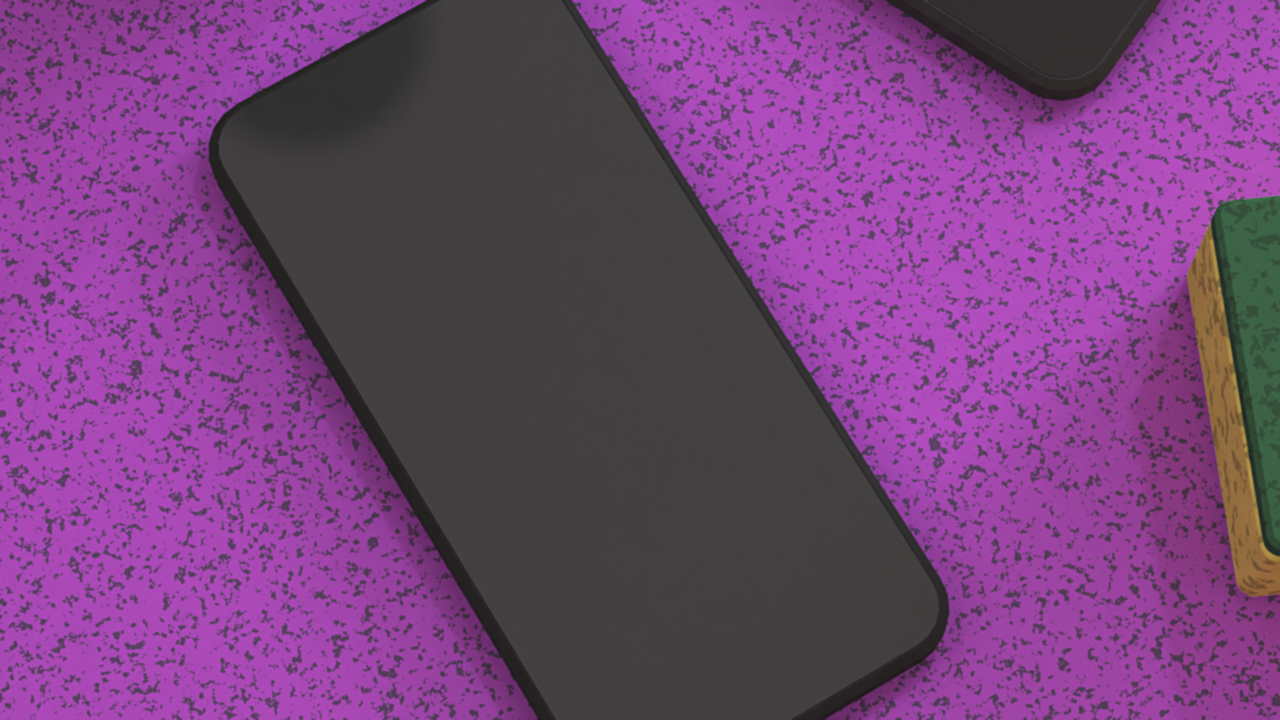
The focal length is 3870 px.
> What's the range from the camera to the spot at pixel x=655, y=378 in m?
0.690 metres
> What distance is the spot at pixel x=553, y=48 from the camera at in m?
0.709 metres
> Looking at this photo, what's the depth of the spot at pixel x=56, y=119 in m?
0.713 metres
> Report the depth value at the spot at pixel x=474, y=124. (Unit: m)
0.704 metres
> What's the camera's distance to the spot at pixel x=343, y=535 in m?
0.690 metres
> Roughly how far is the spot at pixel x=56, y=119 from the spot at pixel x=474, y=124 in the actual scene in m?
0.078 metres
> So how far away from us is the spot at pixel x=592, y=693 in this picture in m?
0.673 metres
